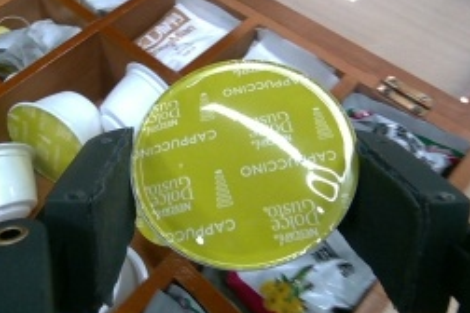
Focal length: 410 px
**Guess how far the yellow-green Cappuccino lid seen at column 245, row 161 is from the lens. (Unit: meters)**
The depth is 0.085 m.

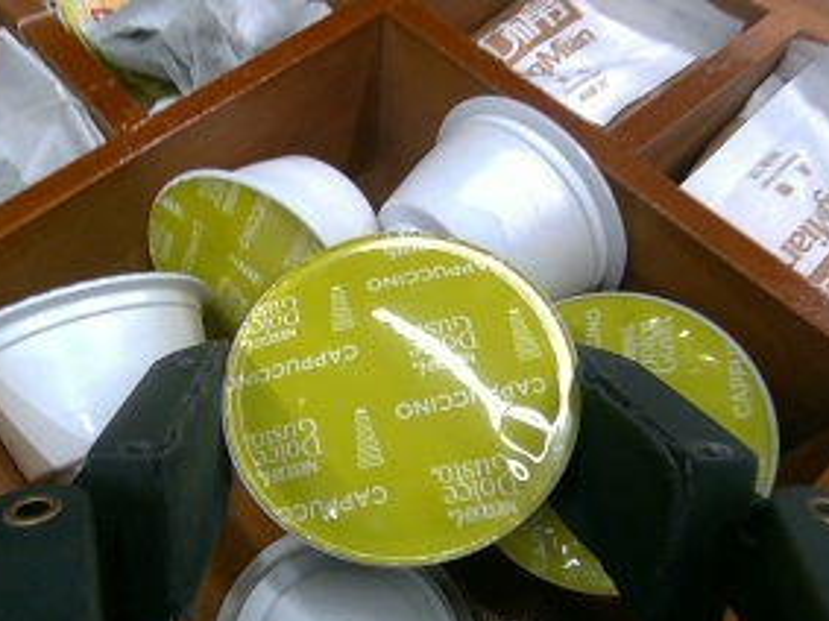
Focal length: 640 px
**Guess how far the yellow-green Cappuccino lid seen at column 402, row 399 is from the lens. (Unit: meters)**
The depth is 0.083 m.

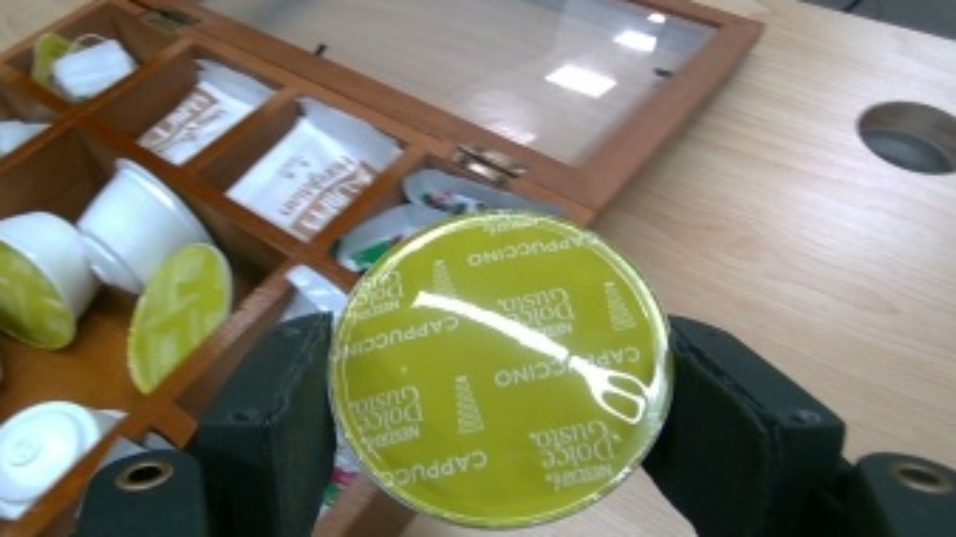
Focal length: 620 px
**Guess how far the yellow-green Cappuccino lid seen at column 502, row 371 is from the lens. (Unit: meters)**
The depth is 0.085 m.

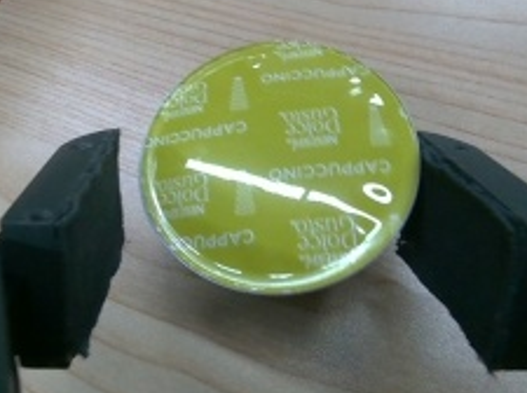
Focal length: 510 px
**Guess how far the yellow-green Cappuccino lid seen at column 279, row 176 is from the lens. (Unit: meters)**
The depth is 0.081 m.

